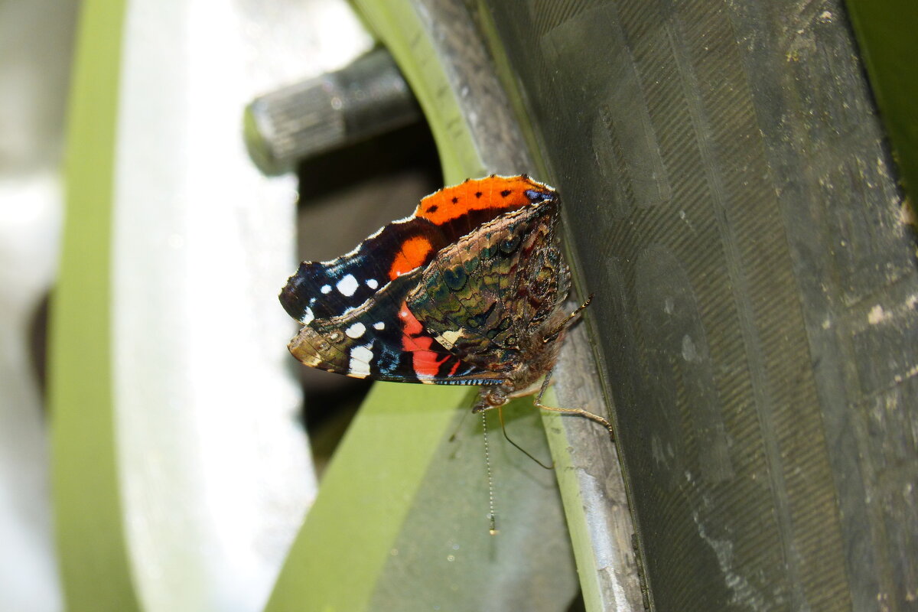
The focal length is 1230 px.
The depth at the red admiral butterfly at pixel (445, 297) is 0.149m.
Along the camera's viewing axis, the surface at (849, 138) is 0.107m out.
The actual distance between the surface at (779, 470) and the red admiral butterfly at pixel (445, 297) is close to 0.053m.
Relative to the camera, the surface at (779, 470) sits at a depth of 0.108m.
Ranking the surface at (294, 127) and the surface at (859, 94) by depth, the farther comes out as the surface at (294, 127).
The surface at (859, 94) lies at a distance from the surface at (294, 127) of about 0.076m.
